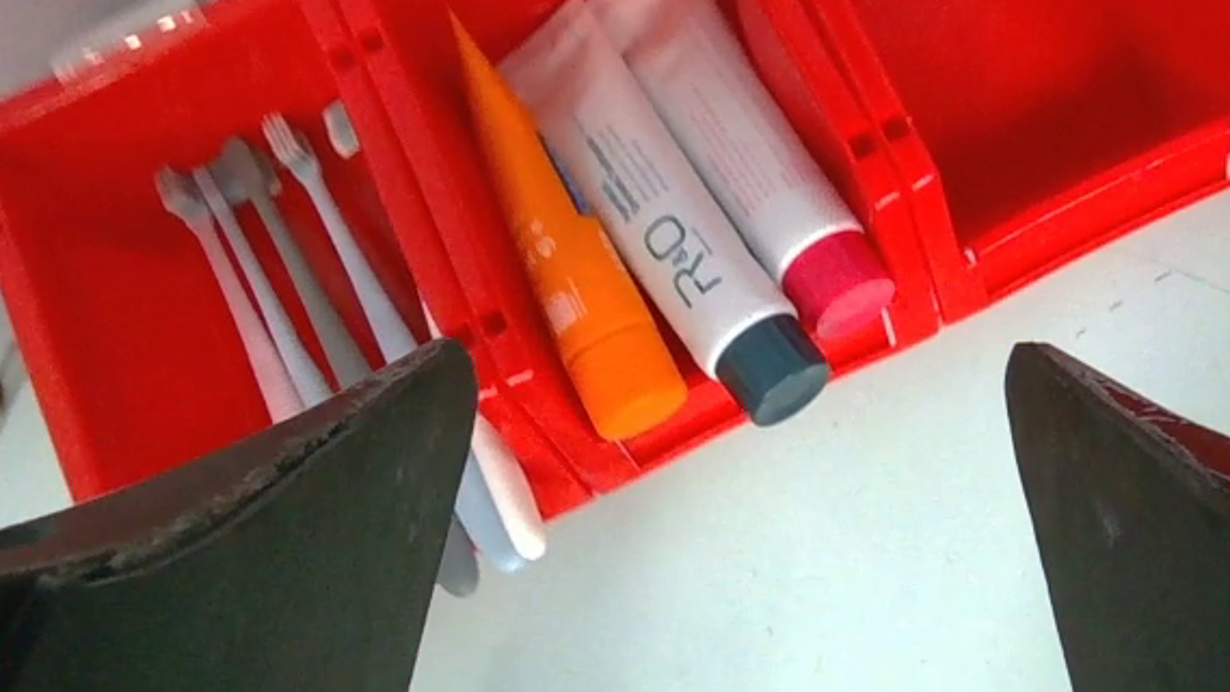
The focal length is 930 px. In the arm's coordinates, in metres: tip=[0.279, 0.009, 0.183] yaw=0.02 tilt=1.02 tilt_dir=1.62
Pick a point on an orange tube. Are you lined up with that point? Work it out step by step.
Orange tube: at (615, 355)
Spot straight below the gripper: (758, 381)
Offset right in the picture ≈ -0.040 m
Offset up in the picture ≈ 0.007 m
Picture right, in the arm's axes = (cos(yaw), sin(yaw)) = (cos(0.02), sin(0.02)) = (1.000, 0.020)
Picture up, in the arm's axes = (-sin(yaw), cos(yaw)) = (-0.020, 1.000)
Move = offset right * picture right + offset up * picture up = -0.040 * (1.000, 0.020) + 0.007 * (-0.020, 1.000) = (-0.040, 0.006) m
New position = tip + move = (0.279, 0.009) + (-0.040, 0.006) = (0.239, 0.015) m
Length of the move = sqrt((-0.040)^2 + 0.006^2) = 0.040 m
Lined up (within 0.02 m)? 0.040 >= 0.02, so no
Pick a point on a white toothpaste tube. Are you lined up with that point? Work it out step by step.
White toothpaste tube: at (703, 280)
Spot straight below the gripper: (758, 381)
Offset right in the picture ≈ -0.015 m
Offset up in the picture ≈ 0.028 m
Picture right, in the arm's axes = (cos(yaw), sin(yaw)) = (cos(0.02), sin(0.02)) = (1.000, 0.020)
Picture up, in the arm's axes = (-sin(yaw), cos(yaw)) = (-0.020, 1.000)
Move = offset right * picture right + offset up * picture up = -0.015 * (1.000, 0.020) + 0.028 * (-0.020, 1.000) = (-0.016, 0.028) m
New position = tip + move = (0.279, 0.009) + (-0.016, 0.028) = (0.263, 0.037) m
Length of the move = sqrt((-0.016)^2 + 0.028^2) = 0.032 m
Lined up (within 0.02 m)? 0.032 >= 0.02, so no
